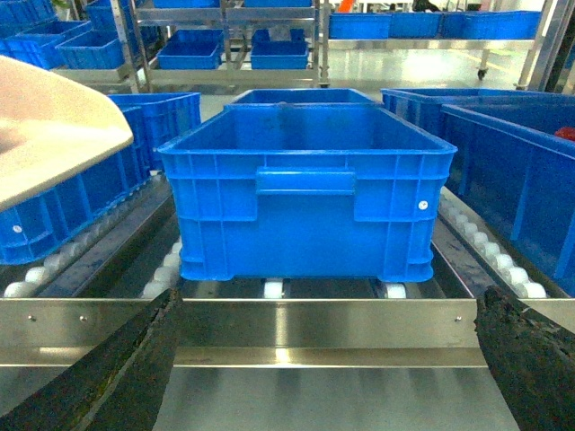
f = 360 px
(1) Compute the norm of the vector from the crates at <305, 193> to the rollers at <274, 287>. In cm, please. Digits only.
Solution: 13.1
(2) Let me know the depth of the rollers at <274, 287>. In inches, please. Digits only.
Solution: 17.2
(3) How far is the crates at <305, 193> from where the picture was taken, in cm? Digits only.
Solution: 37.5
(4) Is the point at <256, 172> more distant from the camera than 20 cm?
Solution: Yes
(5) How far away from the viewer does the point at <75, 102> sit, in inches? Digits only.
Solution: 12.1
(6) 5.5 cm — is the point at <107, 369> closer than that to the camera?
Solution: No
